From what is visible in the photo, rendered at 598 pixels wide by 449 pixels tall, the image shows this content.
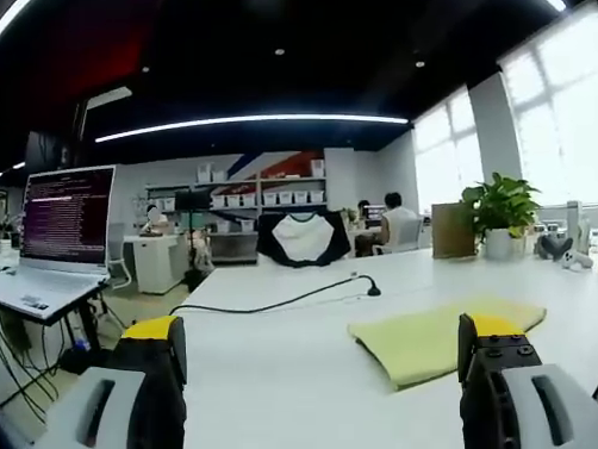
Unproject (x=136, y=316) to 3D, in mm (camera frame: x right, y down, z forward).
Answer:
(-1757, 997, 2139)

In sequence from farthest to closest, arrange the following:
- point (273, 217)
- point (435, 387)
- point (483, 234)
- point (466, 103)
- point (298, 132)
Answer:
point (298, 132)
point (466, 103)
point (273, 217)
point (483, 234)
point (435, 387)

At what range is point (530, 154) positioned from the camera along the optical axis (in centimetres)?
167.4

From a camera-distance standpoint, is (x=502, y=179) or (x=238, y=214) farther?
(x=238, y=214)

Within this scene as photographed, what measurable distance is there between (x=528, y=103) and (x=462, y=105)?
1189mm

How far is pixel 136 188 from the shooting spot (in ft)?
16.429

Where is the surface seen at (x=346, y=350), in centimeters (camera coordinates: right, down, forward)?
(7.4, 21.3, 37.8)

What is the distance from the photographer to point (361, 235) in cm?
334.9

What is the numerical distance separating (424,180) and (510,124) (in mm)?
2097

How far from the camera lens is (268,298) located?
0.697m

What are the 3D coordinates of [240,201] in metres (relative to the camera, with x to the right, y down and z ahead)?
(-1.261, -0.469, 5.225)

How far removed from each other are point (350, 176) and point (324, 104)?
220.6cm

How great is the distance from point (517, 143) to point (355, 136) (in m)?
3.575

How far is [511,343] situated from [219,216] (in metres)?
5.517

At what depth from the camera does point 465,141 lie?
275.8 cm

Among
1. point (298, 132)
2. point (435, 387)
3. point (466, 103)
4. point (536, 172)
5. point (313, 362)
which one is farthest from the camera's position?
point (298, 132)

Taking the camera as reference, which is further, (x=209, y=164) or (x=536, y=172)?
(x=209, y=164)

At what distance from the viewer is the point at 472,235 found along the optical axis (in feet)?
3.060

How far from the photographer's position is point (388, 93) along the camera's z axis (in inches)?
122.77

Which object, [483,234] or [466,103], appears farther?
[466,103]

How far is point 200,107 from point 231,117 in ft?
1.776

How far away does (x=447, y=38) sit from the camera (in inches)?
68.62

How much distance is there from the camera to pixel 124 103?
99.96 inches
